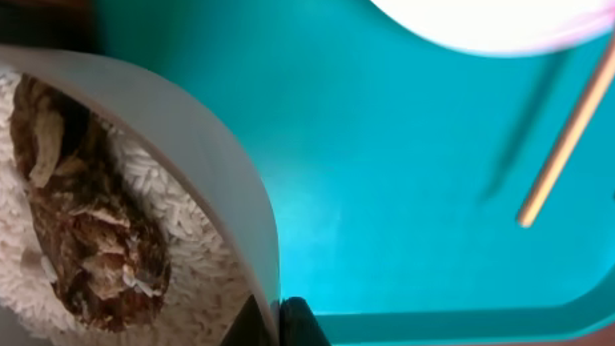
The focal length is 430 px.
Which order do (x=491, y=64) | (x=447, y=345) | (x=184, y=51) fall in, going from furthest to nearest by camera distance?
1. (x=447, y=345)
2. (x=491, y=64)
3. (x=184, y=51)

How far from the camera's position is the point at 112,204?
116 millimetres

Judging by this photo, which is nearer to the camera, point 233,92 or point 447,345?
point 233,92

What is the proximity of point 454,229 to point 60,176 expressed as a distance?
197 mm

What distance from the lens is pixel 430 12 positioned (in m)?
0.165

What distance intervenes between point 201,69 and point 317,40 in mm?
51

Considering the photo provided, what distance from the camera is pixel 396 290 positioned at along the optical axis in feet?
0.847

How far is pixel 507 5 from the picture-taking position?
0.171 meters

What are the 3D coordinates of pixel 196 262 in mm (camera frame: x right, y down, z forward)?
(-32, 25, 121)

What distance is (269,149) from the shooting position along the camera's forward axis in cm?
20.4

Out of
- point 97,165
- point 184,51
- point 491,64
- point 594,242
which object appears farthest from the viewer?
point 594,242

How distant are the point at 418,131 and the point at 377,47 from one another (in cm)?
4.6

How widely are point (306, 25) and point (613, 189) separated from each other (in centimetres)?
18.8

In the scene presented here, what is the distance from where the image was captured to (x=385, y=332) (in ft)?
0.845

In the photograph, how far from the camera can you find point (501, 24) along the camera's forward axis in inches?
6.71

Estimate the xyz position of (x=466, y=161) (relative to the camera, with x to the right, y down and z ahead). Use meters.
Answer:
(0.079, -0.006, 0.221)

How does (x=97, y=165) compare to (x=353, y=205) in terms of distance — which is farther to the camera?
(x=353, y=205)

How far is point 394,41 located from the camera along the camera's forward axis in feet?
0.615

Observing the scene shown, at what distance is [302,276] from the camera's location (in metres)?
0.243

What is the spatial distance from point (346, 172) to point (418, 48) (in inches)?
2.60

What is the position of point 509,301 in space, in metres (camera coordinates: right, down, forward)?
(0.122, 0.078, 0.274)

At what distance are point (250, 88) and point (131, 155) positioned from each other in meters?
0.084

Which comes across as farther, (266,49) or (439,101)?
(439,101)
